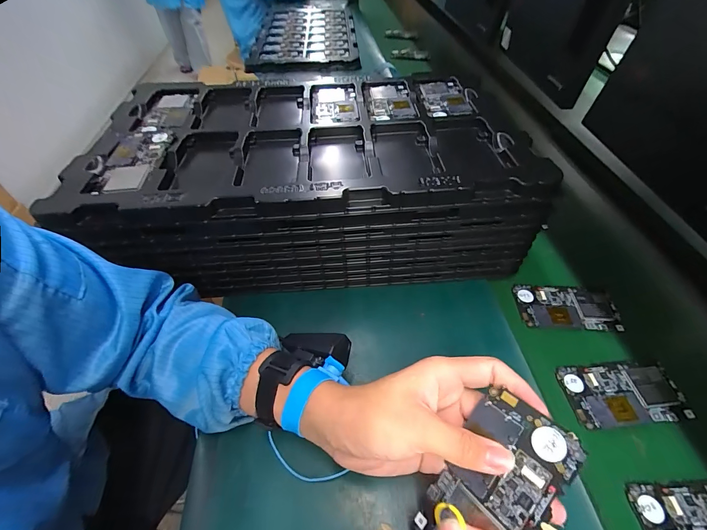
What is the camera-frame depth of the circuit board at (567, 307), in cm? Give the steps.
Opposite edges: (516, 305), (617, 311)
Physical size across the view ~ 13.4 cm
Size in pixels = sqrt((617 - 516)**2 + (311 - 305)**2) = 101 px
Focal length ~ 330 px
Distance = focal length * physical size / size in pixels = 330 * 13.4 / 101 = 43.8 cm
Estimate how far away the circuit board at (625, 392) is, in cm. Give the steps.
Opposite edges: (555, 370), (694, 418)
Physical size across the view ~ 16.1 cm
Size in pixels = sqrt((694 - 555)**2 + (418 - 370)**2) = 147 px
Distance = focal length * physical size / size in pixels = 330 * 16.1 / 147 = 36.1 cm
